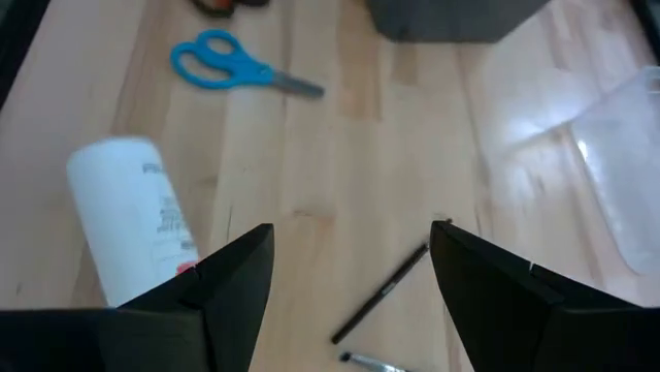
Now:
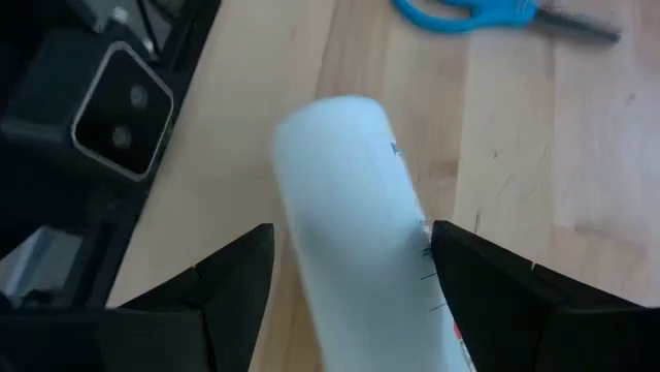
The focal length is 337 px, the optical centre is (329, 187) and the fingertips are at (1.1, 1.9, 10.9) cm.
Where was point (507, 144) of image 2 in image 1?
[253, 161]
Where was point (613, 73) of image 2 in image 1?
[321, 114]
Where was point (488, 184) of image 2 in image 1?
[238, 189]
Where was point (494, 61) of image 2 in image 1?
[247, 108]
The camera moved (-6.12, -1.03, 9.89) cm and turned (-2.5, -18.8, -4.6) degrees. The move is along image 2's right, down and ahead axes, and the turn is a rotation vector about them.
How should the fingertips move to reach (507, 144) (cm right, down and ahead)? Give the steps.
In image 1: (253, 161)
Lens distortion: small
Without the rotation = (253, 161) rotated by (2.5, 18.8, 4.6) degrees = (368, 145)
Disparity in x = 368 - 507 = -139 px
Pixels from centre = 368 - 329 = 39 px
Depth = (focal length × move right - pixels from centre × move ahead) / disparity = (337 × (-6.12) - 39 × 9.89) / (-139) = (-2062.44 - 385.71) / (-139) = -2448.15 / (-139) = 17.6 cm
Right of the camera = (x - centre x) × depth / focal length = (507 - 329) × 17.6 / 337 = 9.3 cm
Down from the camera = (y - centre y) × depth / focal length = (144 - 187) × 17.6 / 337 = -2.2 cm
From the fingertips = (right, down, depth) - fingertips = (9.3, -2.2, 17.6) - (1.1, 1.9, 10.9) = (8.2, -4.1, 6.7) cm
Between the fingers? no
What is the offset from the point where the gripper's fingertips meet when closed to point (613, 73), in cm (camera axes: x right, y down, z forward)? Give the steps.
In image 1: (321, 114)
Lens distortion: small
Without the rotation = (321, 114) rotated by (2.5, 18.8, 4.6) degrees = (442, 98)
Disparity in x = 442 - 613 = -171 px
Pixels from centre = 442 - 329 = 113 px
Depth = (focal length × move right - pixels from centre × move ahead) / disparity = (337 × (-6.12) - 113 × 9.89) / (-171) = (-2062.44 - 1117.57) / (-171) = -3180.01 / (-171) = 18.6 cm
Right of the camera = (x - centre x) × depth / focal length = (613 - 329) × 18.6 / 337 = 15.7 cm
Down from the camera = (y - centre y) × depth / focal length = (73 - 187) × 18.6 / 337 = -6.3 cm
From the fingertips = (right, down, depth) - fingertips = (15.7, -6.3, 18.6) - (1.1, 1.9, 10.9) = (14.6, -8.2, 7.7) cm
Between the fingers? no
